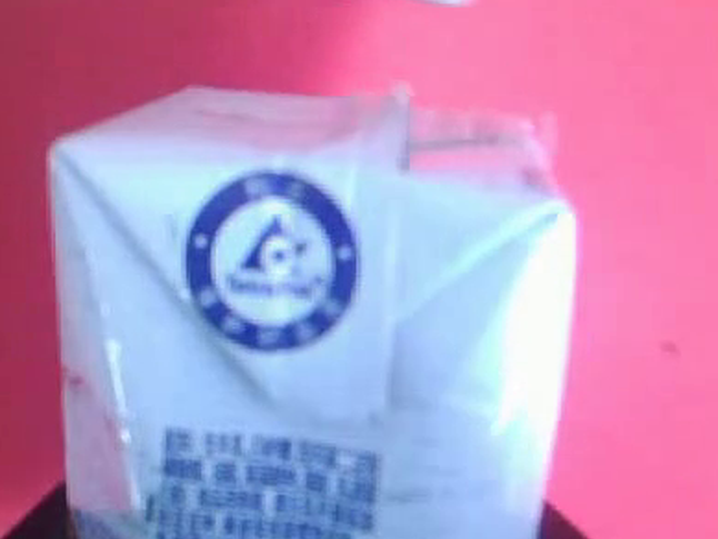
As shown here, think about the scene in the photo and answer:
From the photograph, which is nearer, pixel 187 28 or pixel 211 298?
pixel 211 298

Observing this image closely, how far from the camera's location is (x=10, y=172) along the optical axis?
134 millimetres

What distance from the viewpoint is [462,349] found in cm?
7.6

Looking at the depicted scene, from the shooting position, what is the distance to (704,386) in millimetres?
157

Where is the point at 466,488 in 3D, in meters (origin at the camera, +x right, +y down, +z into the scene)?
(0.009, 0.019, 0.080)

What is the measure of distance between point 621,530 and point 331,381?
0.360 ft

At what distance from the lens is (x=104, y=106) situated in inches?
5.17

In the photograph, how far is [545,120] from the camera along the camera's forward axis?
0.14m

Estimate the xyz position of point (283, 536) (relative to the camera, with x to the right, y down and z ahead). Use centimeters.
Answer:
(-0.7, 2.4, 7.9)

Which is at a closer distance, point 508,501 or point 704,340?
point 508,501

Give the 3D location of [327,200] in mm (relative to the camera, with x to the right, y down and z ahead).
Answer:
(-3, -6, 74)

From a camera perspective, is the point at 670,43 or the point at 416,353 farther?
the point at 670,43

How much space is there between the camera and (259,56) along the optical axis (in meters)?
0.13

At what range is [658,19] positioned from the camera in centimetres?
13.3

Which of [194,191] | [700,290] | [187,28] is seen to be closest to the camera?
[194,191]

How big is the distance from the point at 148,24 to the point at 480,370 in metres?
0.08

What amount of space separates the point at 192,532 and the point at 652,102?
94mm

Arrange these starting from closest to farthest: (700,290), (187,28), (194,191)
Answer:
(194,191), (187,28), (700,290)

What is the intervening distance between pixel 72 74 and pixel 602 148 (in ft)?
0.26

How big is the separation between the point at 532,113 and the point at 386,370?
0.07m

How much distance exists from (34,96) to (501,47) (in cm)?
6.7

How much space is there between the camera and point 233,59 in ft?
0.43

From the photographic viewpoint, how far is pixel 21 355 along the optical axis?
0.478 feet
